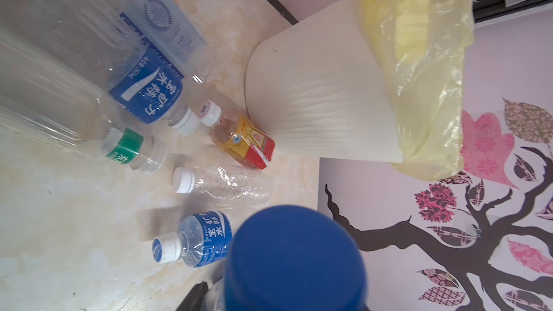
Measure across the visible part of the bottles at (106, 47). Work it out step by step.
Actual size ≈ 6.3 cm
Edge pixels: (85, 77), (124, 22)
Size in pixels = √((124 − 85)² + (77 − 22)²) = 67 px
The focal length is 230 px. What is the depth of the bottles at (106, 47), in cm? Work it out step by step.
Distance = focal length × actual size / size in pixels = 230 × 6.3 / 67 = 21.6 cm
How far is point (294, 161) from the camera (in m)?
0.544
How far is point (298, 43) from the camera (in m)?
0.334
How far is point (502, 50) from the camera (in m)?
0.474
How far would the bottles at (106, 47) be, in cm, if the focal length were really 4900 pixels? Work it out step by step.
Distance = focal length × actual size / size in pixels = 4900 × 6.3 / 67 = 460.7 cm
